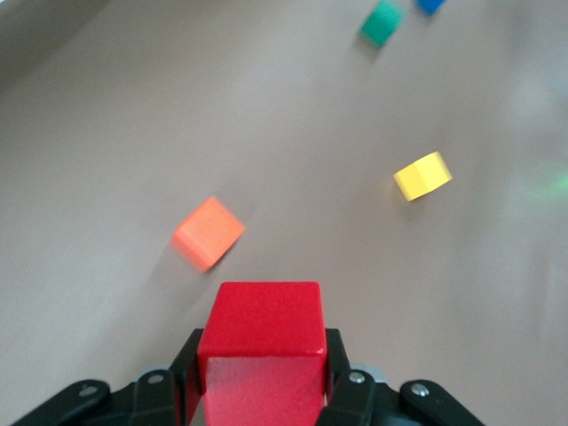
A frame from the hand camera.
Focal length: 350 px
distant one of the surface at [196, 285], the surface at [402, 88]: the surface at [402, 88]
the surface at [287, 27] observed depth: 53.3 centimeters
the surface at [281, 105] depth estimate: 48.4 centimeters
the surface at [414, 319] distance from lens: 47.2 centimeters
the surface at [281, 105] to the surface at [549, 389] straight line: 61.1 centimeters
true distance the surface at [196, 285] to the surface at [168, 129]: 18.4 centimeters
